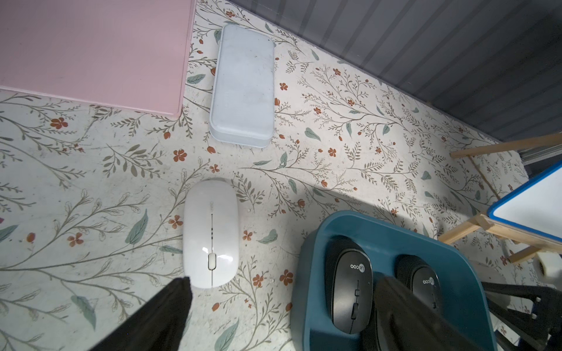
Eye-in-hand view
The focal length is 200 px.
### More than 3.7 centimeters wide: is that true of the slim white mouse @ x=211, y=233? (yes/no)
Yes

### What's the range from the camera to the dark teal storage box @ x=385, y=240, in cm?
27.3 centimeters

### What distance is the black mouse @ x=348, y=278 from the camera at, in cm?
23.7 centimeters

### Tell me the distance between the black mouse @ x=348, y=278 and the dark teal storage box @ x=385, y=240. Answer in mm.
79 millimeters

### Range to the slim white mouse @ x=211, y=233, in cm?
20.5 centimeters

